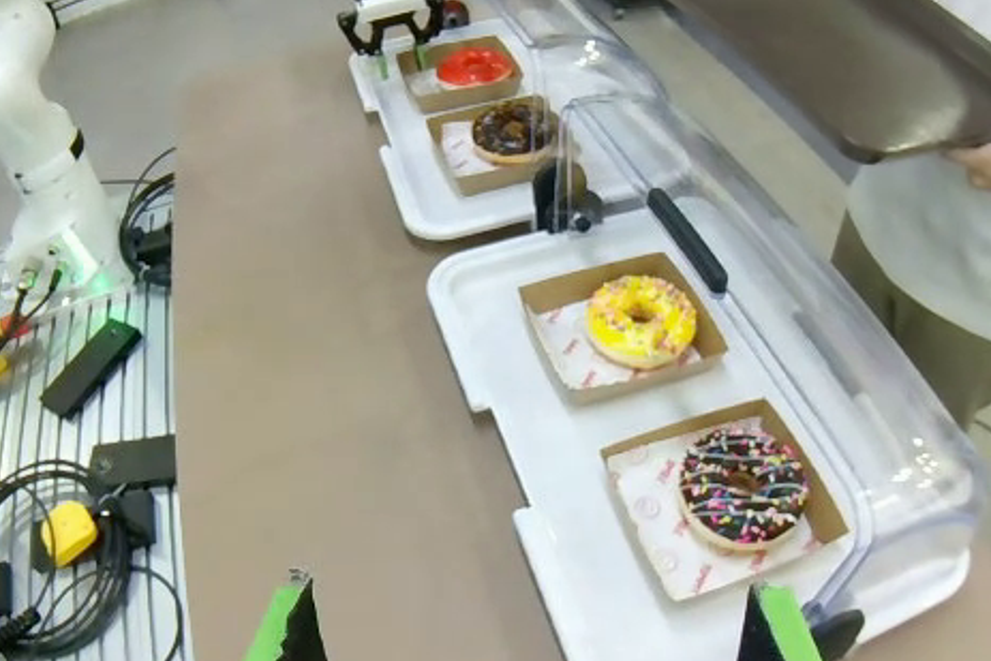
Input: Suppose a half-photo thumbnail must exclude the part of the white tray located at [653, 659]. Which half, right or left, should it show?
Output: left
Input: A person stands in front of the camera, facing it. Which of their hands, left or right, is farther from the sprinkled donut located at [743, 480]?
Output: right
